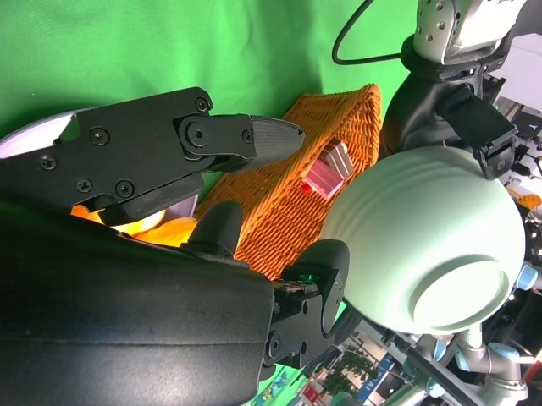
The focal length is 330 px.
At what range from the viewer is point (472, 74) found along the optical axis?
10.13 inches

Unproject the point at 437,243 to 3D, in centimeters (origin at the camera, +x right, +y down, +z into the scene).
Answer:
(12.9, 3.3, 26.1)

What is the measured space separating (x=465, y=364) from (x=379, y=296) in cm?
152.5

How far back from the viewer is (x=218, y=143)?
8.6cm

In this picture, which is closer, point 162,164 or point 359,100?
point 162,164

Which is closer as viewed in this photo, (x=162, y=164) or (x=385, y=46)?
(x=162, y=164)

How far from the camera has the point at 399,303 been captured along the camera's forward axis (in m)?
0.291

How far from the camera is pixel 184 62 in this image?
10.70 inches

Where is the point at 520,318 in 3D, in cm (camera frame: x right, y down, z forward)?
(333.3, 159.2, 444.3)

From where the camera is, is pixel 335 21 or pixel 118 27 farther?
pixel 335 21

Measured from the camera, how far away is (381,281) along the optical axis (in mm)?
287

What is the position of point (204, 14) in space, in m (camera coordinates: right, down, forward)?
(-0.058, -0.152, 0.263)

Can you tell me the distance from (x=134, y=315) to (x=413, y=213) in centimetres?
25.2

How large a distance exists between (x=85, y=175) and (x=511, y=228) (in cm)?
31.2

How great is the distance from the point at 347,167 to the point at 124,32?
0.973 feet

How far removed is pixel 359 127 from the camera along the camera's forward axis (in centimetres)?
45.9

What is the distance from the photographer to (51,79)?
8.16 inches

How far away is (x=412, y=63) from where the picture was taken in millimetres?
267

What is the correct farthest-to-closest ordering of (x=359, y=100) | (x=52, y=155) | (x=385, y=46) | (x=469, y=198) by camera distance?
(x=385, y=46) → (x=359, y=100) → (x=469, y=198) → (x=52, y=155)

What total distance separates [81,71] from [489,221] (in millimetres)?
322

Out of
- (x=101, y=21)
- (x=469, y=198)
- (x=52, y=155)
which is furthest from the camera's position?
(x=469, y=198)

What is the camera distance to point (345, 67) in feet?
1.557

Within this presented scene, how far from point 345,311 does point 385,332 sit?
0.824 feet
